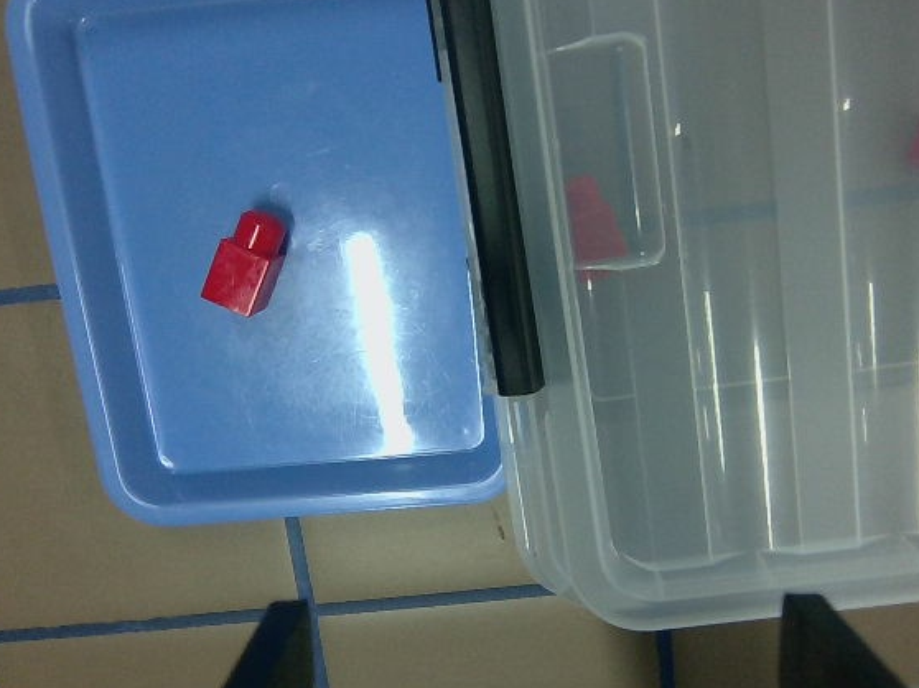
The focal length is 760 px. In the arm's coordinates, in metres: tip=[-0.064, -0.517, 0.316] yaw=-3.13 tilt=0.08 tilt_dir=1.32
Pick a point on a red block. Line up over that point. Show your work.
Red block: at (249, 260)
Where the gripper would land: (523, 417)
Offset right in the picture ≈ -0.151 m
Offset up in the picture ≈ 0.053 m
Picture right, in the arm's axes = (cos(yaw), sin(yaw)) = (cos(-3.13), sin(-3.13)) = (-1.000, -0.012)
Picture up, in the arm's axes = (-sin(yaw), cos(yaw)) = (0.012, -1.000)
Move = offset right × picture right + offset up × picture up = -0.151 × (-1.000, -0.012) + 0.053 × (0.012, -1.000) = (0.152, -0.051) m
Target = tip + move = (-0.064, -0.517) + (0.152, -0.051) = (0.088, -0.568) m
Length of the move = √(0.152² + (-0.051)²) = 0.160 m
Lined up to begin with (within 0.02 m)? 0.160 ≥ 0.02, so no
